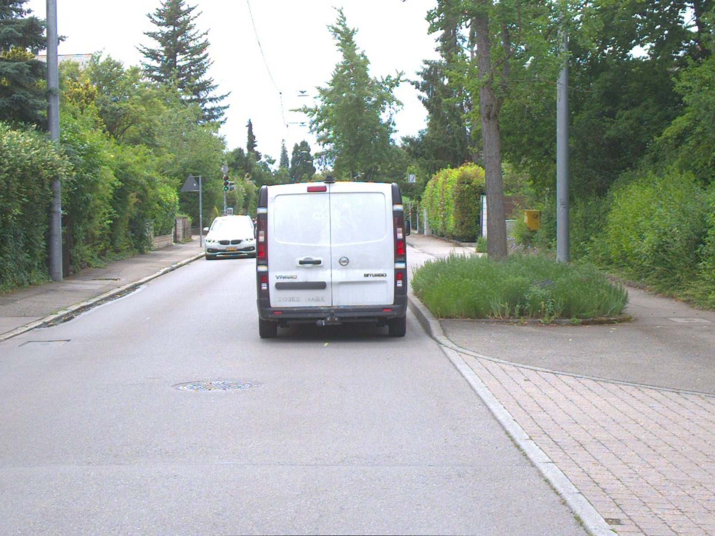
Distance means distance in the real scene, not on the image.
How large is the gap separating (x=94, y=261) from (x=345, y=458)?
30670 mm

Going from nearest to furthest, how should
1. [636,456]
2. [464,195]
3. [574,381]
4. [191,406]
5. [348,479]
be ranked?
1. [348,479]
2. [636,456]
3. [191,406]
4. [574,381]
5. [464,195]

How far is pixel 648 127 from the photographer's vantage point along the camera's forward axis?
122 ft

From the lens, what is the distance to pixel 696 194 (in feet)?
92.5

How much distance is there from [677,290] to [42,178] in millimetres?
12986

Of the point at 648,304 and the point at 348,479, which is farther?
the point at 648,304

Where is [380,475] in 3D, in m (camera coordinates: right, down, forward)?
(0.14, 1.27, 9.40)

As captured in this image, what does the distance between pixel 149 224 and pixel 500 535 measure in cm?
4463

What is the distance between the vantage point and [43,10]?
116 feet

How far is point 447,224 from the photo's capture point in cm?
7150

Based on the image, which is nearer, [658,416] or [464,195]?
[658,416]

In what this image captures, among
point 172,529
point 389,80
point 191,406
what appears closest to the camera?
point 172,529

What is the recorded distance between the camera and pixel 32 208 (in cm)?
2880

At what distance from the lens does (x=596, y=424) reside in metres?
11.9

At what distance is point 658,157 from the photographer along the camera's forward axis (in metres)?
36.7

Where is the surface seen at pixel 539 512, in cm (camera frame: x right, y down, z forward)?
(99, 132, 832)

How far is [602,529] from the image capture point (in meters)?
7.85

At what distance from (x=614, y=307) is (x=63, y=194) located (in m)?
17.4

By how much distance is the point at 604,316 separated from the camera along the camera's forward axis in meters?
19.8

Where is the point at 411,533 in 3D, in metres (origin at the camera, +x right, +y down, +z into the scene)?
(0.27, 1.34, 7.80)

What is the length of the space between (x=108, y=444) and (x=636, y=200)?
73.2 feet

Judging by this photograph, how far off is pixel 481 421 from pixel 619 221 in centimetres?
2427

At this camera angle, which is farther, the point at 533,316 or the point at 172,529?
the point at 533,316
